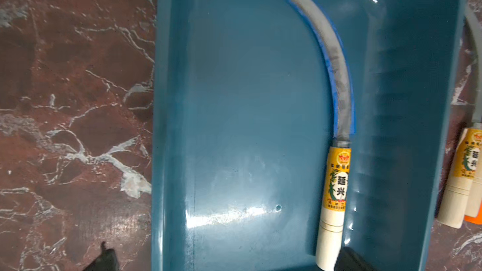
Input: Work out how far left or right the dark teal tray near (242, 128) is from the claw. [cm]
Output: right: 1.6 cm
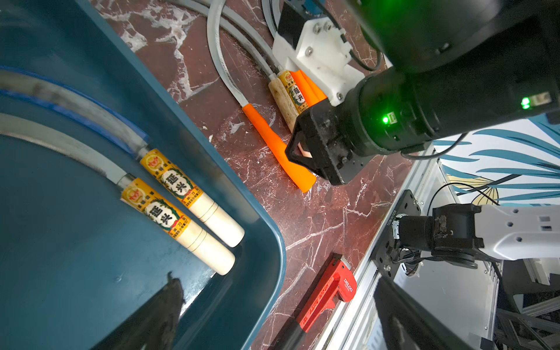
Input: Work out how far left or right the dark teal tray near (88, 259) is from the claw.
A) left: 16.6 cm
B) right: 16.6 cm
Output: A
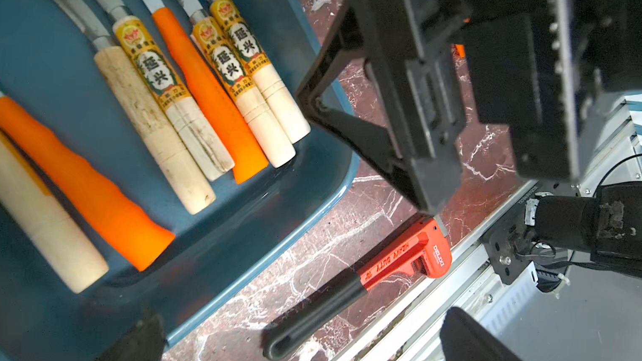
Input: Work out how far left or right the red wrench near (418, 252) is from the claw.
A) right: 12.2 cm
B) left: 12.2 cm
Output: A
